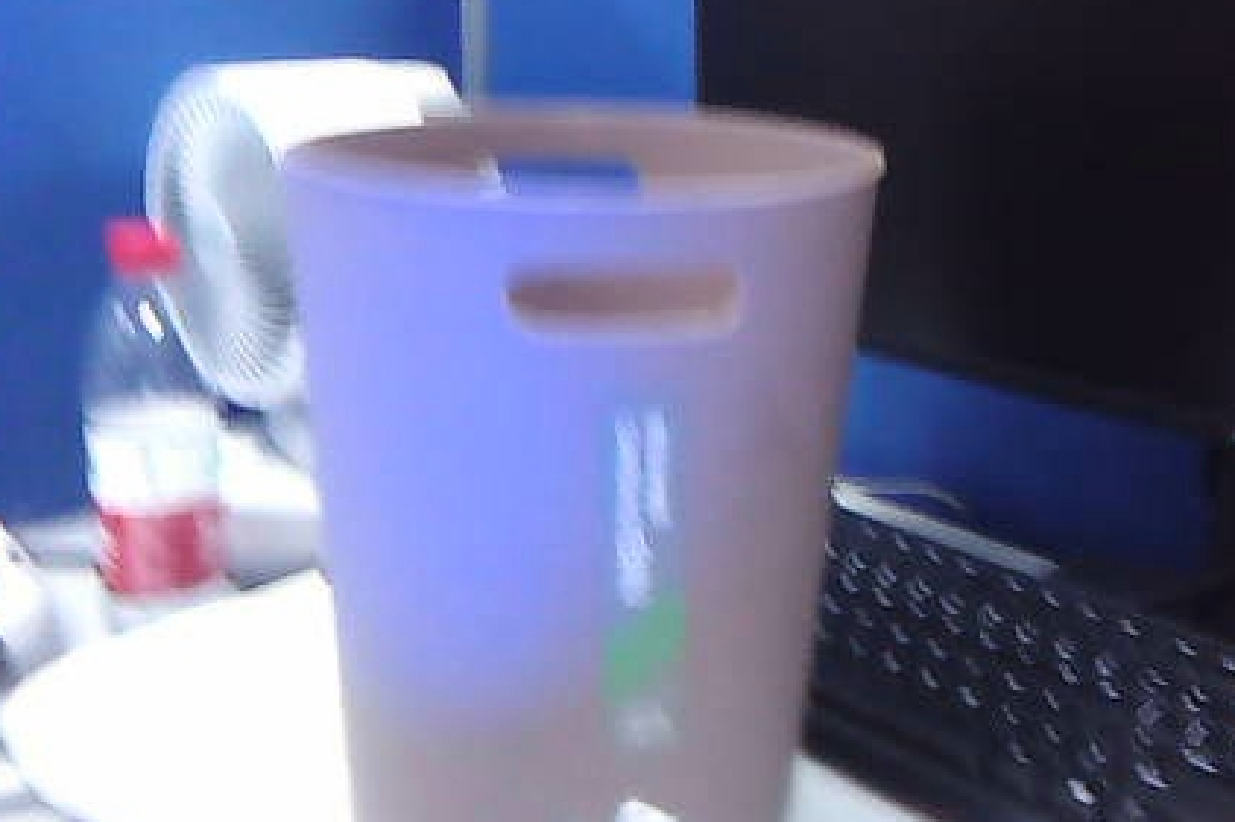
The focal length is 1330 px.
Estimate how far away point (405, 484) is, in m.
0.390
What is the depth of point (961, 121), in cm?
58.5
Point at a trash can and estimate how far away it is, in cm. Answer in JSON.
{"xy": [580, 317], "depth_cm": 36.4}
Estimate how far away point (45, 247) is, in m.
0.817
